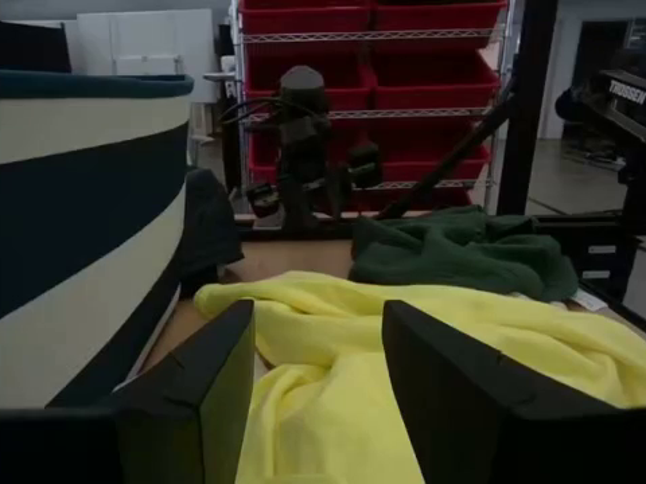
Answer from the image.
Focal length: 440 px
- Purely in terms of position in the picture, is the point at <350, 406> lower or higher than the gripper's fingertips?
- Lower.
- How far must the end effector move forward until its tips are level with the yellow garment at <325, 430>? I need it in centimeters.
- 8.8 cm.
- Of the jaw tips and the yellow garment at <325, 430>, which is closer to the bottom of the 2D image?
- The yellow garment at <325, 430>.
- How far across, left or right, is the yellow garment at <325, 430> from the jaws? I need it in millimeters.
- Right by 11 mm.
